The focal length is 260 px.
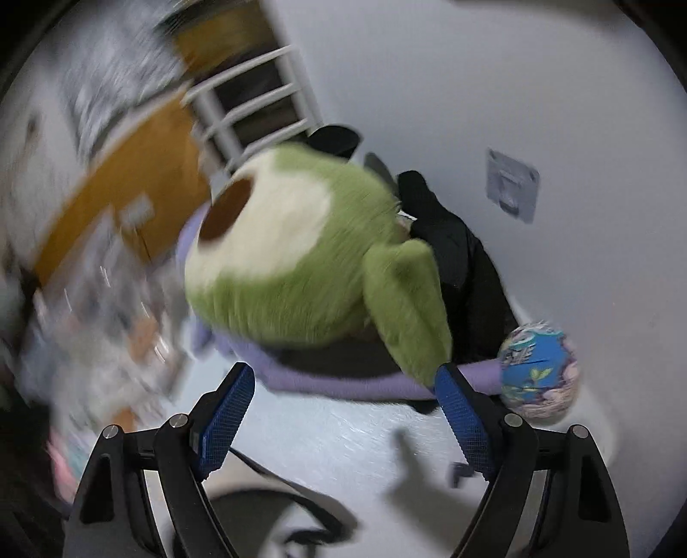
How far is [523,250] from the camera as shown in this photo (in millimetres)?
216

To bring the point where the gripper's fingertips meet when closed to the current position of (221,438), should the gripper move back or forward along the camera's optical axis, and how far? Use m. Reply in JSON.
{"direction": "back", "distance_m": 0.056}

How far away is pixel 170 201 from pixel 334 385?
3.580 feet

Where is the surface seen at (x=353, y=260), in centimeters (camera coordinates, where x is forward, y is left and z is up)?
(14.7, -0.4, 1.9)

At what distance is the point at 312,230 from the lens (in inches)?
5.78

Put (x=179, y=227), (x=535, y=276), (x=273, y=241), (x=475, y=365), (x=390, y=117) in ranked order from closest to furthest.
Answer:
(x=273, y=241)
(x=475, y=365)
(x=535, y=276)
(x=390, y=117)
(x=179, y=227)

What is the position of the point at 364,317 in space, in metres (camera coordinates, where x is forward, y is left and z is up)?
(0.161, -0.011, -0.013)

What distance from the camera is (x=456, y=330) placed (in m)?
0.226

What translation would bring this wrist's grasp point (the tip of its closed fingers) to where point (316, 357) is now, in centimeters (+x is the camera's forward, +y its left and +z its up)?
(14.9, 3.4, -3.0)

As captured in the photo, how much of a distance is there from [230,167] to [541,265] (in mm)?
569

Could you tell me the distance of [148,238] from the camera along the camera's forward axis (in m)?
0.925

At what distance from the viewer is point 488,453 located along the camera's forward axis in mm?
55

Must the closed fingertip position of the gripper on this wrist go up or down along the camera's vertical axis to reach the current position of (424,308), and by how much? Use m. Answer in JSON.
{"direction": "up", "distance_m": 0.029}

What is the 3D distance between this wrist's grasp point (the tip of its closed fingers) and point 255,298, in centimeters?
7.1

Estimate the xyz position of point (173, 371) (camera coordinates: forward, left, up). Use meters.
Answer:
(0.318, 0.255, -0.112)

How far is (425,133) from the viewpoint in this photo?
25.2 centimetres

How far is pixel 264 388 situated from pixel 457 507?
9.72 inches

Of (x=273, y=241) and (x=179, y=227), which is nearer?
(x=273, y=241)

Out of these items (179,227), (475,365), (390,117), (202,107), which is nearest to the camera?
(475,365)

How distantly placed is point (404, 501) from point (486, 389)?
0.425 ft

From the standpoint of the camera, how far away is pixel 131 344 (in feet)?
1.295

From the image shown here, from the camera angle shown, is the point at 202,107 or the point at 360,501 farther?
the point at 202,107

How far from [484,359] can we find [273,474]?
243mm

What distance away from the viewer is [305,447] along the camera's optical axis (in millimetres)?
240

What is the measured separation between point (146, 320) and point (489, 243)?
580 mm

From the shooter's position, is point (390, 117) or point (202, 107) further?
point (202, 107)

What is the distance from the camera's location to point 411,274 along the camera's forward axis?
0.146 m
